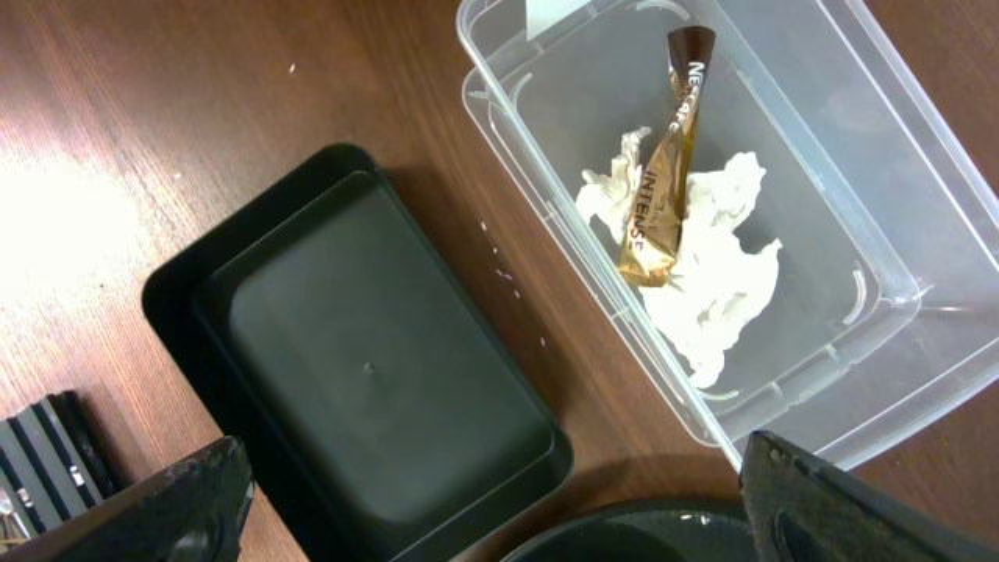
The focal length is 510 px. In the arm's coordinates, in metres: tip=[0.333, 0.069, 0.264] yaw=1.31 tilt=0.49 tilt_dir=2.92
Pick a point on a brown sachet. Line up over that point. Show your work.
Brown sachet: at (650, 247)
Spot straight below the gripper: (505, 343)
Offset right in the image ≈ 0.094 m
Offset up in the image ≈ 0.066 m
Image right, in the arm's axes = (cos(yaw), sin(yaw)) = (cos(1.31), sin(1.31)) = (0.258, 0.966)
Image up, in the arm's axes = (-sin(yaw), cos(yaw)) = (-0.966, 0.258)
Move = offset right * image right + offset up * image up = 0.094 * (0.258, 0.966) + 0.066 * (-0.966, 0.258) = (-0.040, 0.108) m
Goal = tip + move = (0.333, 0.069) + (-0.040, 0.108) = (0.293, 0.177) m
Distance to move = sqrt((-0.040)^2 + 0.108^2) = 0.115 m
Lined up already (within 0.02 m)? 0.115 >= 0.02, so no
